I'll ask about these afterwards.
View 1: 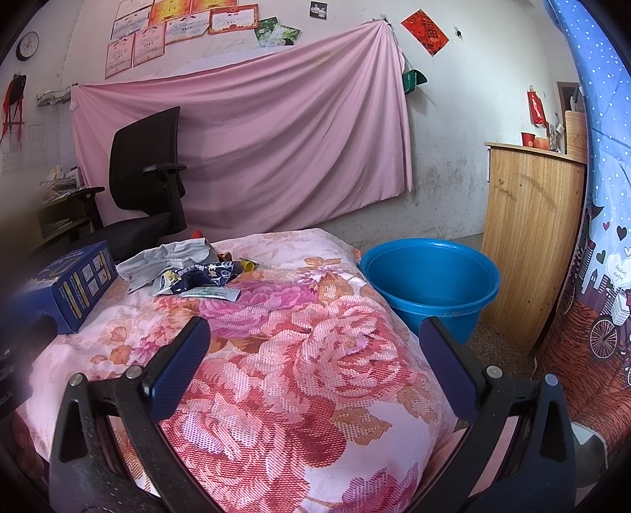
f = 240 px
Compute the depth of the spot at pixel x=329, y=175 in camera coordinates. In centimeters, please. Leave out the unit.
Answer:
121.2
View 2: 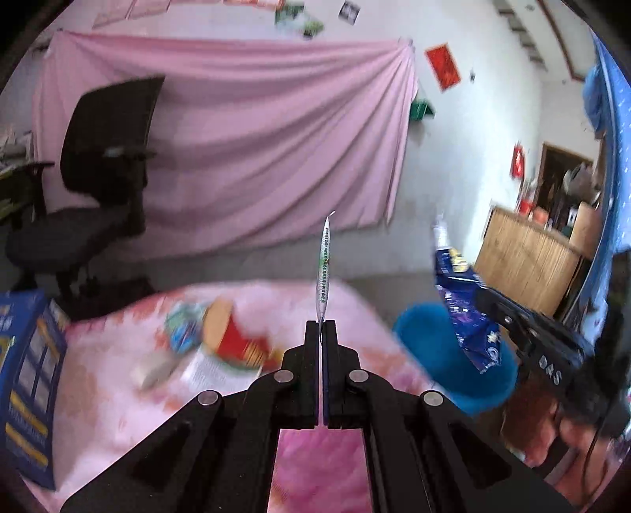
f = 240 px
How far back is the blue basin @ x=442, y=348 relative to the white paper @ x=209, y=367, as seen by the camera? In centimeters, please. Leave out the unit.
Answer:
27.8
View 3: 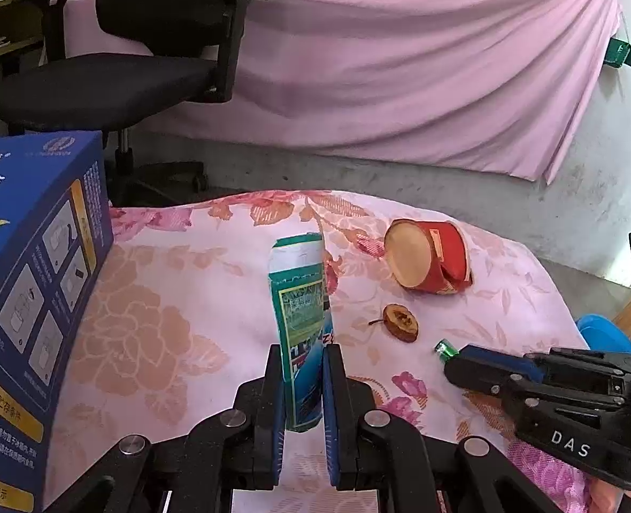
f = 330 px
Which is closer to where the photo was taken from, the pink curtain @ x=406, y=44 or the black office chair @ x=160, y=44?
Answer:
black office chair
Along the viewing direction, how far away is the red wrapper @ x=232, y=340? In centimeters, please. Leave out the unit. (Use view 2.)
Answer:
19.3
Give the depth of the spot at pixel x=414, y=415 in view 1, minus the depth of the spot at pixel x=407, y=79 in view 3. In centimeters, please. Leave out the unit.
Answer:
-74.9
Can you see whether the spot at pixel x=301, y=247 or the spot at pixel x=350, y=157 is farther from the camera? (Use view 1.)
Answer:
spot at pixel x=350, y=157
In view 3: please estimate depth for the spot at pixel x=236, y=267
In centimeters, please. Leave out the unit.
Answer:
19.1
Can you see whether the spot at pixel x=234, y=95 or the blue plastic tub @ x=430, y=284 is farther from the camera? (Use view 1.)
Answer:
spot at pixel x=234, y=95
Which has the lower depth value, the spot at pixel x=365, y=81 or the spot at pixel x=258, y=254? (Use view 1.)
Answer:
spot at pixel x=258, y=254
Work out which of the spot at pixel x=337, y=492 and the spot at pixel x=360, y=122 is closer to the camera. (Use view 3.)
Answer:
spot at pixel x=337, y=492
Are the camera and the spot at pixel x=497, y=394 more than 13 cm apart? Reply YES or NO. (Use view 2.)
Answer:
YES
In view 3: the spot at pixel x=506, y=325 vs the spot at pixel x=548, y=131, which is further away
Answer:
spot at pixel x=548, y=131
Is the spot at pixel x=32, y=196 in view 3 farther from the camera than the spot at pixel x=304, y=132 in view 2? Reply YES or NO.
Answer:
NO
